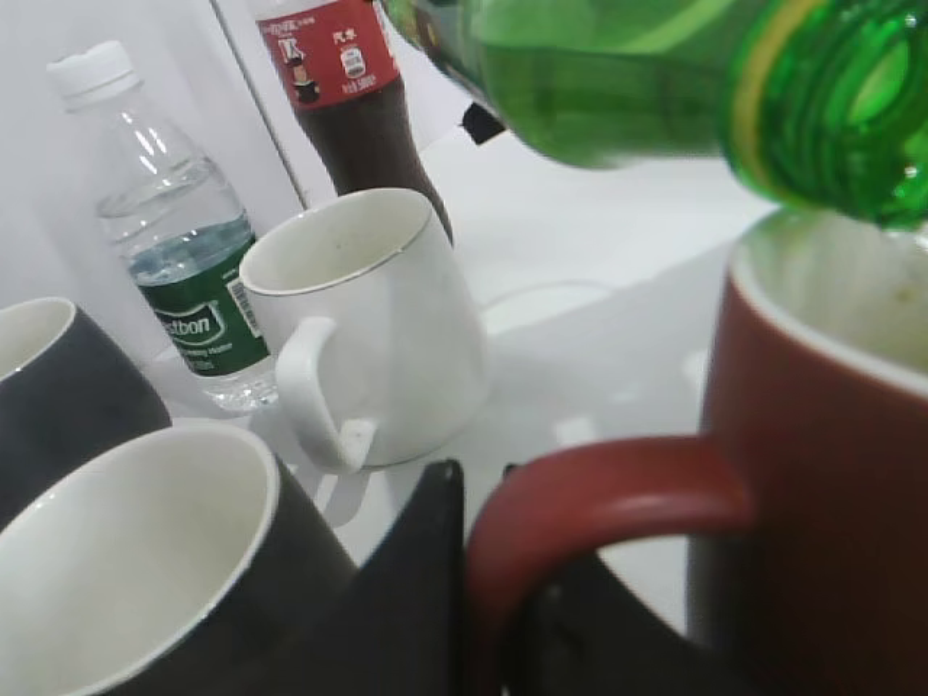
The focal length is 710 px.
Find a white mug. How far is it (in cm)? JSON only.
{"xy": [370, 326], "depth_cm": 25.7}
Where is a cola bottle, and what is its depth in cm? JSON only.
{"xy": [355, 109], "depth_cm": 35.9}
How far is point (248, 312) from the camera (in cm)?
32.4
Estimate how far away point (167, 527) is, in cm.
20.5
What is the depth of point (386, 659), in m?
0.066
